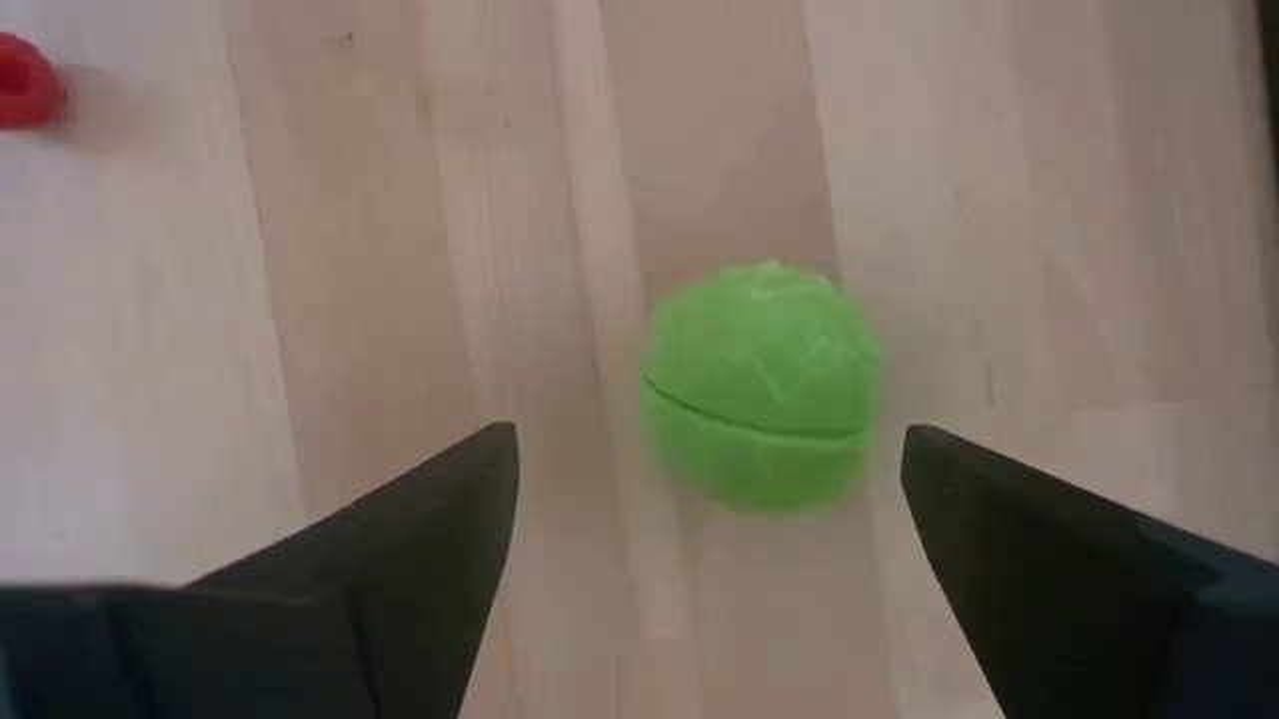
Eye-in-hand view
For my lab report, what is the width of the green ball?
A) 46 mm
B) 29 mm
A
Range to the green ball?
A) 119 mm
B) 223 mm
A
